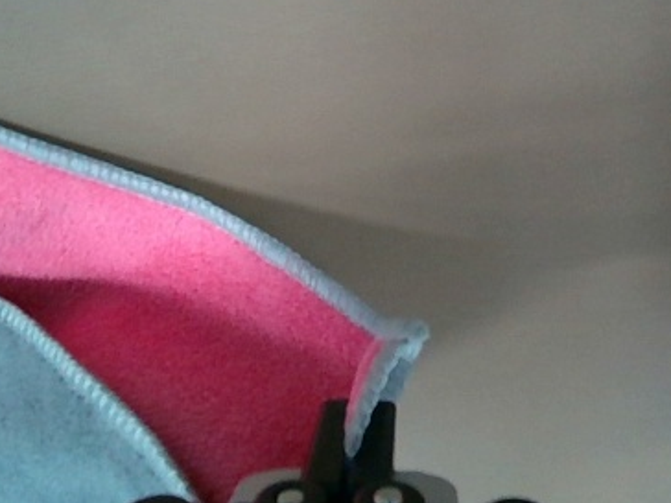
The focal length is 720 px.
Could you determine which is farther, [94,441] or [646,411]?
[646,411]

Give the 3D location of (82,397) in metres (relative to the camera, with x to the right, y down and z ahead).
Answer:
(-0.072, 0.041, 0.218)

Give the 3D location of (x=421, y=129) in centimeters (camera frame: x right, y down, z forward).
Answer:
(2.5, -3.5, 20.4)

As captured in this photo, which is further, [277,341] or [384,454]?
[277,341]

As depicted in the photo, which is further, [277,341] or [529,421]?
[529,421]

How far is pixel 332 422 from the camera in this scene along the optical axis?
152 millimetres

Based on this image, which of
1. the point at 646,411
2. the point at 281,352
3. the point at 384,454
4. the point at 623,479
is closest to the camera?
the point at 384,454

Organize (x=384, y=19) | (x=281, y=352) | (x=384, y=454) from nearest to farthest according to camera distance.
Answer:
(x=384, y=454) < (x=384, y=19) < (x=281, y=352)

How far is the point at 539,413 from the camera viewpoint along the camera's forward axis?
0.27m

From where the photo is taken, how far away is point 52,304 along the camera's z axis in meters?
0.22

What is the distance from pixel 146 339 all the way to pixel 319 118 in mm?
82

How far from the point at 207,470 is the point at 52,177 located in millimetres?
93

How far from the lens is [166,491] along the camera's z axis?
0.685 ft

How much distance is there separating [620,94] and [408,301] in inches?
3.74

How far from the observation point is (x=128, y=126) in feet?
0.67

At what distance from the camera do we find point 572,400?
0.27 metres

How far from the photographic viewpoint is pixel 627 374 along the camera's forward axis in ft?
0.86

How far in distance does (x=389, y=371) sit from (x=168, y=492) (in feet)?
0.29

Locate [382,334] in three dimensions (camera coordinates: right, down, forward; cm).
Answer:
(1.1, 1.9, 17.1)

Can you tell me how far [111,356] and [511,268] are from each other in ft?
0.41

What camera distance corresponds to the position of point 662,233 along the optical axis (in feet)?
0.74

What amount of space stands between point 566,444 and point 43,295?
0.20 meters

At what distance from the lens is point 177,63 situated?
0.634 feet
